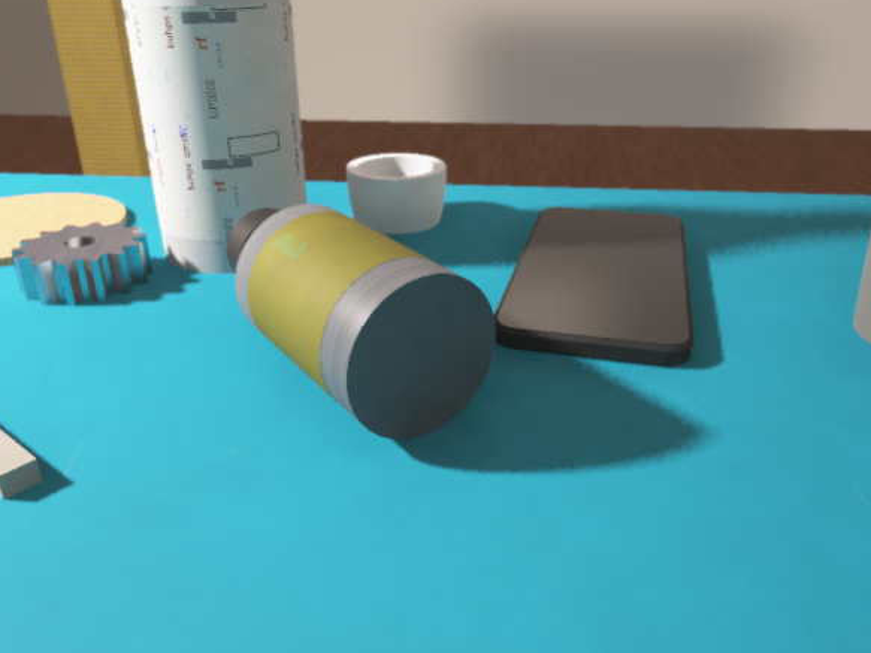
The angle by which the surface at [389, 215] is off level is 82 degrees.
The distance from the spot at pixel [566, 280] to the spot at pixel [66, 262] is 19.7 centimetres.
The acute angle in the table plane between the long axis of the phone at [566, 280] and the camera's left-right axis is 75 degrees.
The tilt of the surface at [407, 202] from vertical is 4 degrees.
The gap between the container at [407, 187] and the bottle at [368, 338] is 7.7 centimetres.
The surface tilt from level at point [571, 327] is 2 degrees.
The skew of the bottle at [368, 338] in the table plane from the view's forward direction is 35 degrees.
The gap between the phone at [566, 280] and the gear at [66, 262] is 15.1 centimetres.
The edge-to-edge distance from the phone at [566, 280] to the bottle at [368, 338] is 2.9 centimetres.
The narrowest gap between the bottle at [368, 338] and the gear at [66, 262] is 5.3 centimetres.
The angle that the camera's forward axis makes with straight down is 64 degrees.
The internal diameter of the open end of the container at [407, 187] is 4.0 centimetres.
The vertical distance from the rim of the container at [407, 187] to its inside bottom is 2.6 centimetres.
